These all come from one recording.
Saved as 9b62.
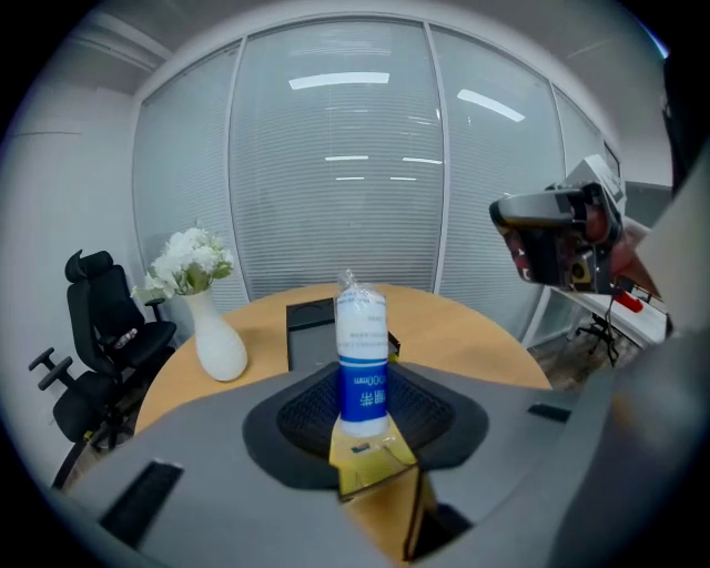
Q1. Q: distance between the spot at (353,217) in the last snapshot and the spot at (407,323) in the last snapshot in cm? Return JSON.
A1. {"value_cm": 54.5}

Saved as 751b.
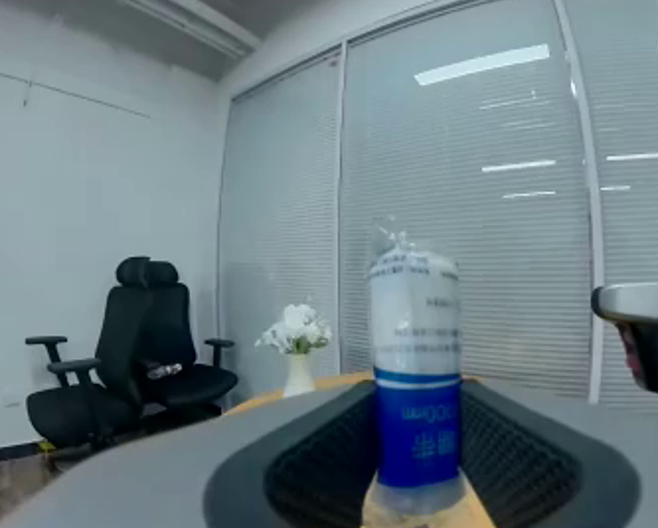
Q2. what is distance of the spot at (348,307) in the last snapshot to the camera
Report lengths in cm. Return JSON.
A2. {"value_cm": 141.9}

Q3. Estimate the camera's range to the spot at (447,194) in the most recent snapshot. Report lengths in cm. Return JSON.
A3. {"value_cm": 109.5}

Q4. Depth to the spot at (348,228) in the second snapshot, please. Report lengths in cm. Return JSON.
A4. {"value_cm": 140.9}

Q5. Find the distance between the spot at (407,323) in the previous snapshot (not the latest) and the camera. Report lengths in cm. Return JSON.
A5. {"value_cm": 50.0}

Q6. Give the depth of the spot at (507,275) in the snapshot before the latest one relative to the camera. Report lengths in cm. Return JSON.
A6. {"value_cm": 86.7}

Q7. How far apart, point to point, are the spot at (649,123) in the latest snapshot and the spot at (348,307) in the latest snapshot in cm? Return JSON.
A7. {"value_cm": 145.2}

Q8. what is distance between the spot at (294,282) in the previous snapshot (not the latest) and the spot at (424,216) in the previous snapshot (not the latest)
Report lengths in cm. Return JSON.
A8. {"value_cm": 76.4}

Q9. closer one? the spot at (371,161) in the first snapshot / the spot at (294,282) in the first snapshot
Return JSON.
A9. {"value": "spot at (371,161) in the first snapshot"}

